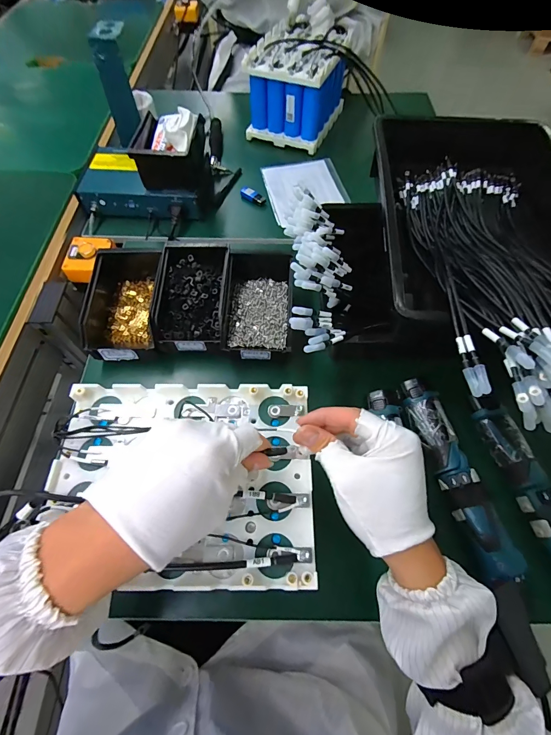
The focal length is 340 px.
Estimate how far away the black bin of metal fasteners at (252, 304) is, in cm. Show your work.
Edges: (265, 251), (260, 355)
Real size ≈ 16.7 cm
Size in the image = √((265 − 260)² + (355 − 251)²) = 104 px
Distance = focal length × real size ÷ size in the image = 340 × 16.7 ÷ 104 = 54.6 cm
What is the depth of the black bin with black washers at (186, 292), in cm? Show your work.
Edges: (199, 246), (190, 350)
Real size ≈ 16.5 cm
Size in the image = √((199 − 190)² + (350 − 246)²) = 104 px
Distance = focal length × real size ÷ size in the image = 340 × 16.5 ÷ 104 = 53.9 cm
